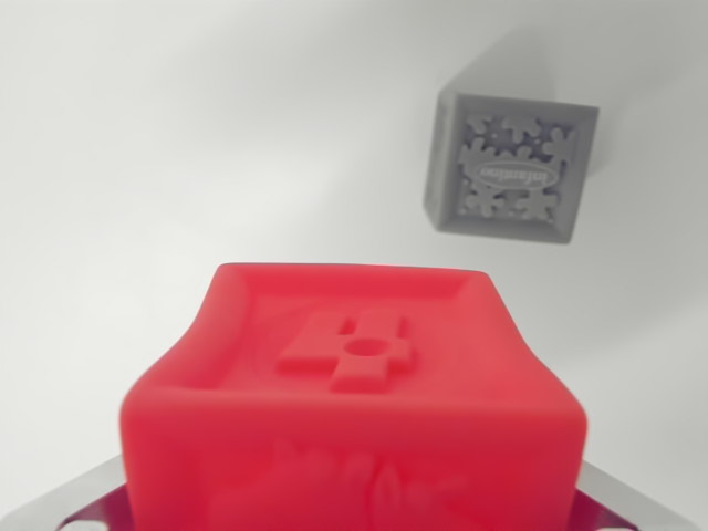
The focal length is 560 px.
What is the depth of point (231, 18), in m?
0.251
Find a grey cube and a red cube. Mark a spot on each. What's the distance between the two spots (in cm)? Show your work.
Grey cube: at (510, 157), depth: about 21.7 cm
Red cube: at (271, 448), depth: about 7.1 cm
Gap across the image: about 9.5 cm
Depth gap = 21.7 - 7.1 = 14.6 cm
Total distance = sqrt(gap across the image^2 + depth gap^2) = sqrt(9.5^2 + 14.6^2) = 17.4 cm
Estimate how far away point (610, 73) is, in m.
0.256
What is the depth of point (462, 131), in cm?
21.5
